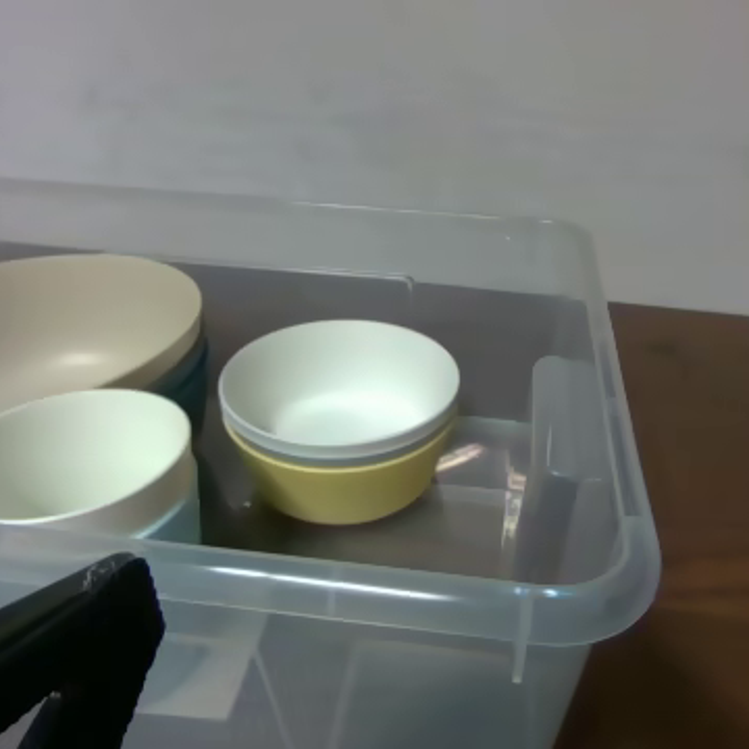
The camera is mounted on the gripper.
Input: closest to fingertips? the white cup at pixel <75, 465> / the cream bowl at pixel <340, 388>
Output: white cup
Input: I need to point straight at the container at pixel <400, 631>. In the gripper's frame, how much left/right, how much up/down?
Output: 1.6 cm left, then 4.3 cm down
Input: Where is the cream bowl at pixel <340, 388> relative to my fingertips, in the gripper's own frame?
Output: 7.5 cm left, then 9.4 cm down, then 26.8 cm forward
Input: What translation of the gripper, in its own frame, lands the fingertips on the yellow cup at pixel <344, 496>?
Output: 6.0 cm left, then 11.3 cm down, then 19.1 cm forward
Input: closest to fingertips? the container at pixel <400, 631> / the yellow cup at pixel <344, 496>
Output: container
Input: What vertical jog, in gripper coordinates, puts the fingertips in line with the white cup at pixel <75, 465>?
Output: 5.5 cm down
